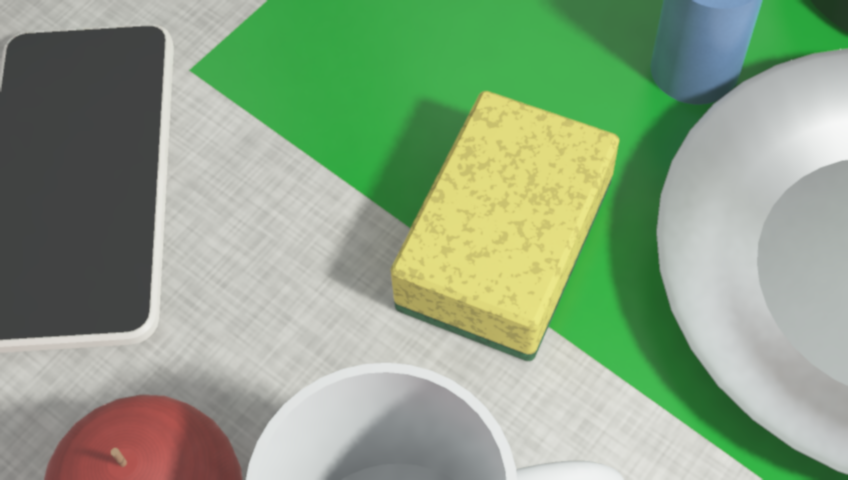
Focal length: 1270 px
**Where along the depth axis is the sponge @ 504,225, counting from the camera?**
47 centimetres

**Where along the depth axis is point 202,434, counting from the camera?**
41 centimetres

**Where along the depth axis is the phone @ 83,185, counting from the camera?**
51 centimetres

